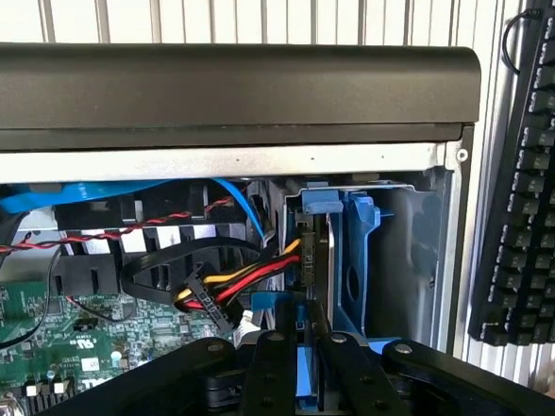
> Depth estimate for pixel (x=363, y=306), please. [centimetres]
around 19.8 centimetres
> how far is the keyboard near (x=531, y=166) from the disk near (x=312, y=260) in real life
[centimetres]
around 24.1 centimetres
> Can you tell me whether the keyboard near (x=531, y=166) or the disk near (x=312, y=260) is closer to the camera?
the disk
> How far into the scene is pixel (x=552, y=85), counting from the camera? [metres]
around 0.292 metres
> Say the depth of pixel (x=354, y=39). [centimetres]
around 30.0 centimetres
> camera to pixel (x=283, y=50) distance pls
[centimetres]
around 13.6 centimetres
